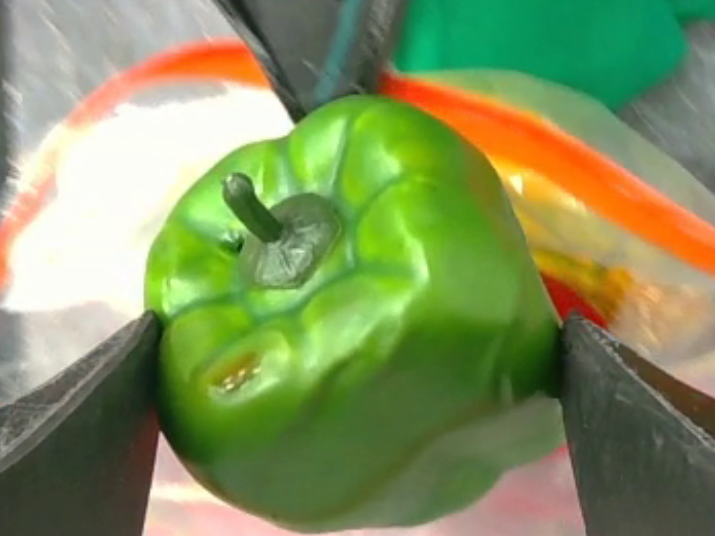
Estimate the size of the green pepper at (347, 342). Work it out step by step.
Actual span ≈ 7.7 cm
Edge pixels: (265, 142), (421, 522)
Apparent span = sqrt((421 - 265)^2 + (522 - 142)^2) = 411 px
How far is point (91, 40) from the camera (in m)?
0.457
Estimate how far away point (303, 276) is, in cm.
13.3
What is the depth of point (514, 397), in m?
0.136
